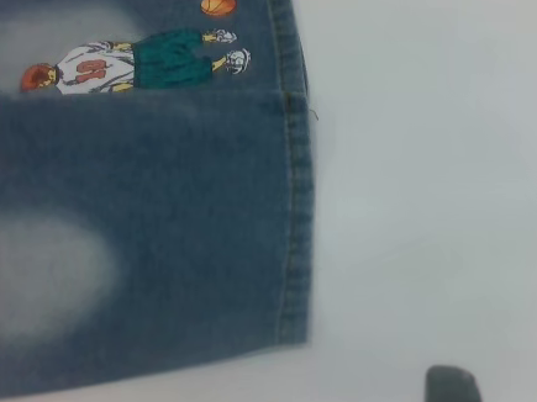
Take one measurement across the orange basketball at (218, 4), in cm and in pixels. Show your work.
True span ≈ 2.7 cm
Edge pixels: (201, 4), (235, 4)
Apparent span = 235 − 201 = 34 px
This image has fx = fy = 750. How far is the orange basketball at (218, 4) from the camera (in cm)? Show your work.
Depth = focal length × true span ÷ apparent span = 750 × 2.7 ÷ 34 = 59.6 cm
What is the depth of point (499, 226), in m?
0.48
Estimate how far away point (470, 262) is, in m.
0.47
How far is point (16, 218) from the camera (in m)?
0.49
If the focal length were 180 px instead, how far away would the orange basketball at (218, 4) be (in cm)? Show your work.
Depth = focal length × true span ÷ apparent span = 180 × 2.7 ÷ 34 = 14.3 cm
